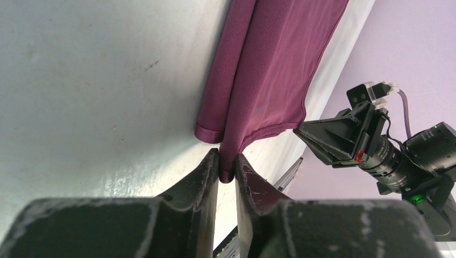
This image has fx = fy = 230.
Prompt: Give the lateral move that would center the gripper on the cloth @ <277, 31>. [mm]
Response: right 29 mm

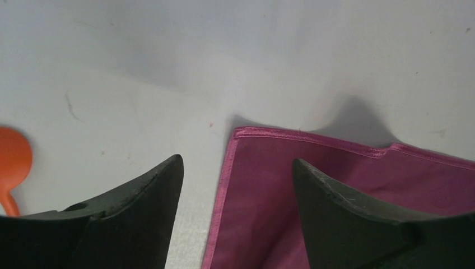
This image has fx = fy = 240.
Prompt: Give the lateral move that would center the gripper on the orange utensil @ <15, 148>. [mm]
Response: left 157 mm

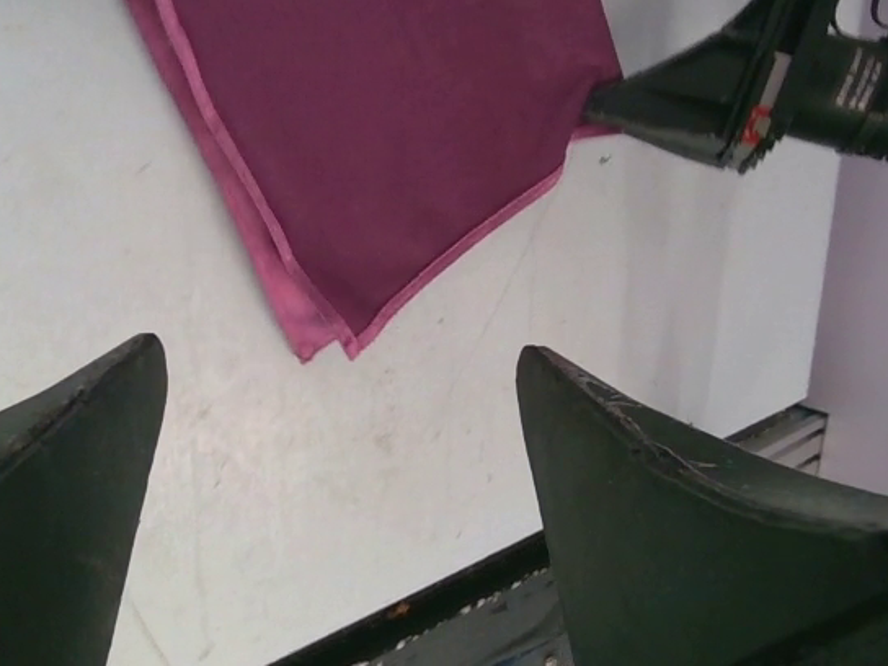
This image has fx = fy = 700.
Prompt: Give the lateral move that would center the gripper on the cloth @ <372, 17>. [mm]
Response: right 16 mm

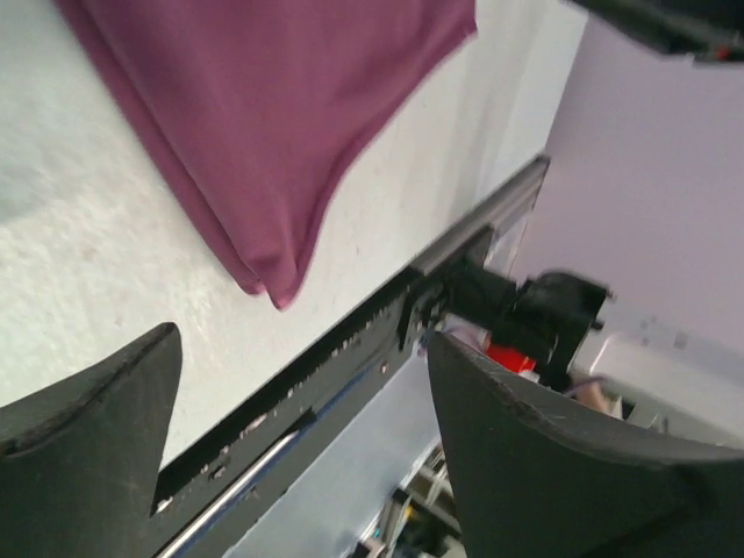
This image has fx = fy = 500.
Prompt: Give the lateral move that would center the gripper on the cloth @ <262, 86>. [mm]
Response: left 18 mm

